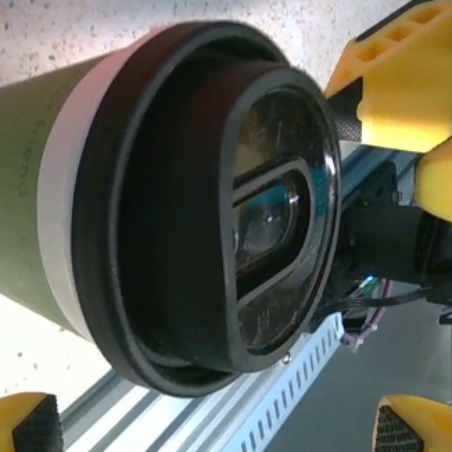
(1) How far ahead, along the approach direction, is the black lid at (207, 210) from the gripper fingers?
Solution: 2.2 centimeters or so.
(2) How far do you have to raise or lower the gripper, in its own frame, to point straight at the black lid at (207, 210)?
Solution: Should be 3.0 centimeters up.
